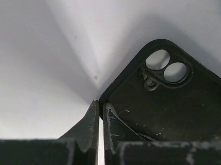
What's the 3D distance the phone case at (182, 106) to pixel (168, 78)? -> About 30 mm
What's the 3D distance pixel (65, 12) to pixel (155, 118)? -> About 107 mm
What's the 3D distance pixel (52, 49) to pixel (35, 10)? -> About 26 mm
